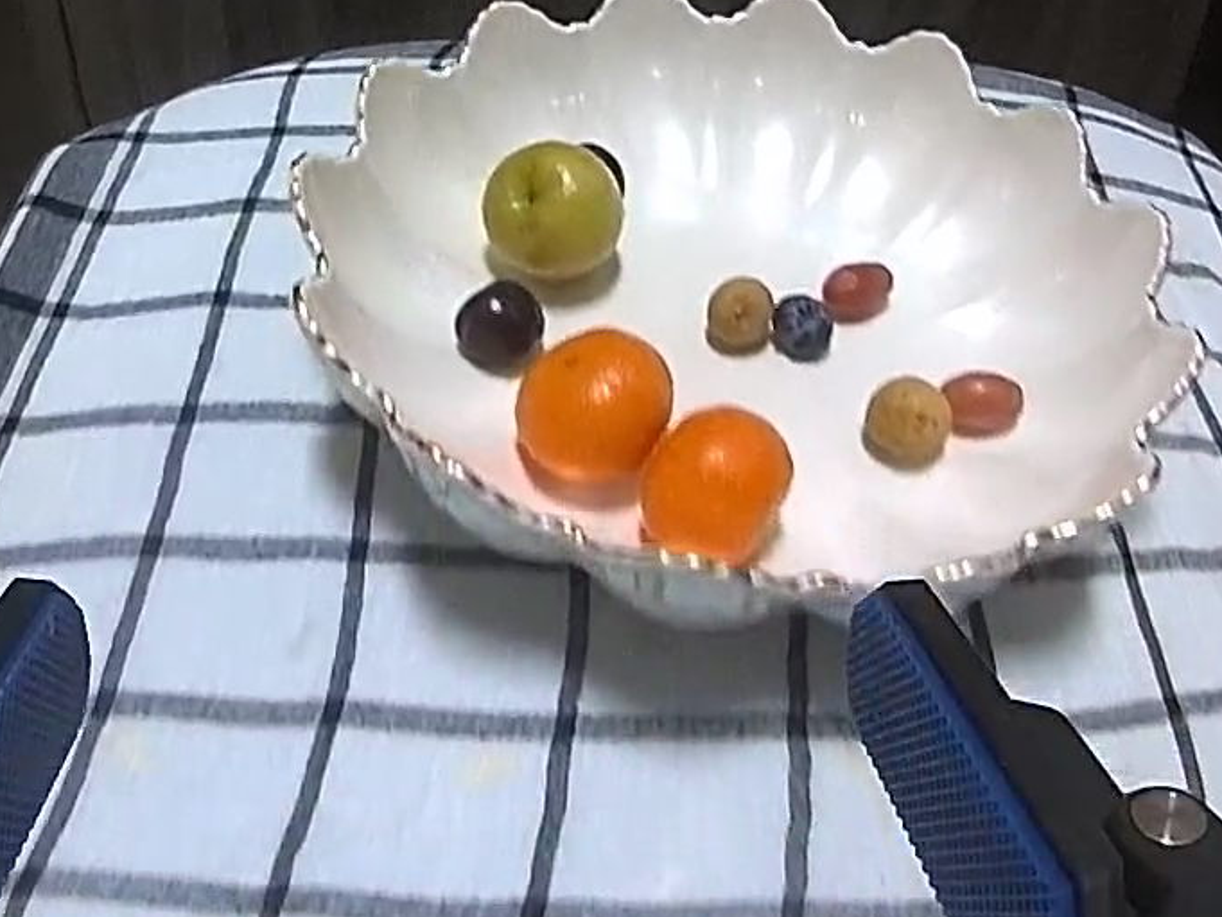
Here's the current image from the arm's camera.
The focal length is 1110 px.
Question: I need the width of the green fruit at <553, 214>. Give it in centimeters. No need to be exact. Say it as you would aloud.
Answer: four centimetres

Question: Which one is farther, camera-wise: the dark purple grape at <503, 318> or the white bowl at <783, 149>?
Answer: the white bowl

